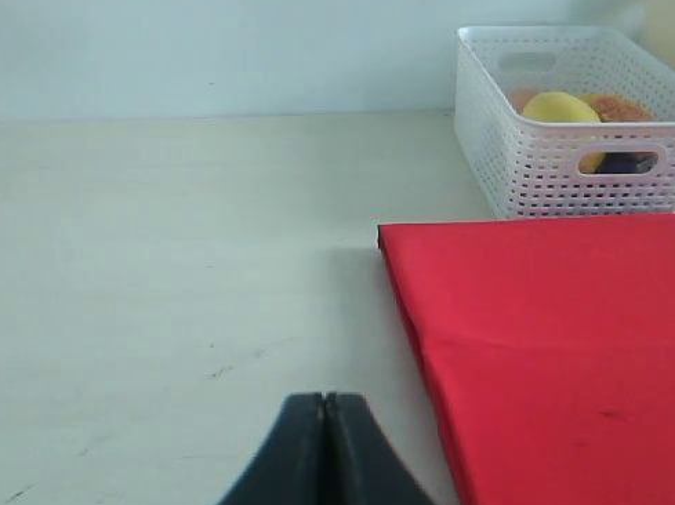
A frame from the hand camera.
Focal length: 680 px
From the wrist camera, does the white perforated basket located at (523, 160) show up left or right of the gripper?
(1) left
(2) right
(2)
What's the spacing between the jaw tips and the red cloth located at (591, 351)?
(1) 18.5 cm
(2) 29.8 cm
(2)
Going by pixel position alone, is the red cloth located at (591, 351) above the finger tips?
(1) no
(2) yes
(2)
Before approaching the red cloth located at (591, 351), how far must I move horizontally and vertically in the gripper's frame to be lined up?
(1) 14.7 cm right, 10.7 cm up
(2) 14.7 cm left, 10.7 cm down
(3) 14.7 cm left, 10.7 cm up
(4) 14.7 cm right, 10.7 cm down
(4)
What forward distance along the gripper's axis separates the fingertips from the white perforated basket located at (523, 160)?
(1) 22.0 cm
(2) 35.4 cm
(2)
